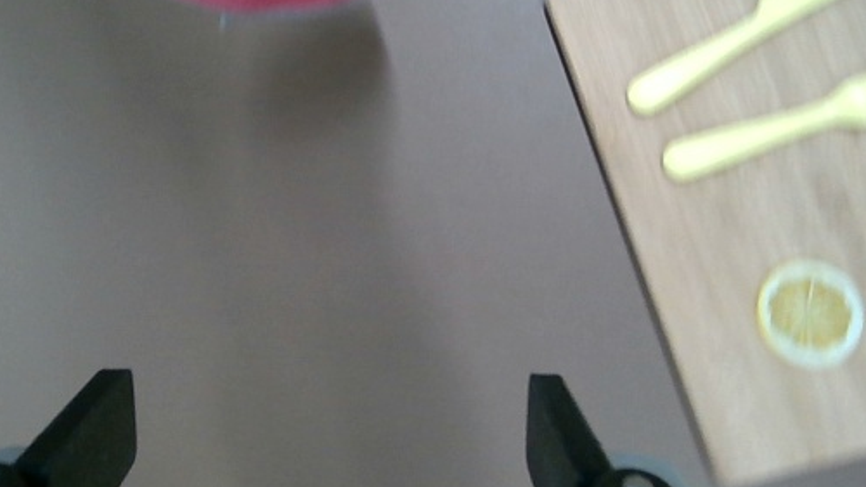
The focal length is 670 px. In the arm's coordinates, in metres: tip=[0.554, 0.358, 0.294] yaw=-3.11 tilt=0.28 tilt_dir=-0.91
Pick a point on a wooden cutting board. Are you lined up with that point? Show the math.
Wooden cutting board: pixel (825, 198)
Where the gripper would land: (435, 279)
Gap right in the image ~ 0.241 m
Gap up in the image ~ 0.049 m
Image right, in the arm's axes = (cos(yaw), sin(yaw)) = (cos(-3.11), sin(-3.11)) = (-1.000, -0.032)
Image up, in the arm's axes = (-sin(yaw), cos(yaw)) = (0.032, -1.000)
Move = gap right * image right + gap up * image up = 0.241 * (-1.000, -0.032) + 0.049 * (0.032, -1.000) = (-0.239, -0.057) m
New position = tip + move = (0.554, 0.358) + (-0.239, -0.057) = (0.315, 0.301) m
Length of the move = sqrt((-0.239)**2 + (-0.057)**2) = 0.246 m
Lined up (within 0.02 m)? 0.246 >= 0.02, so no
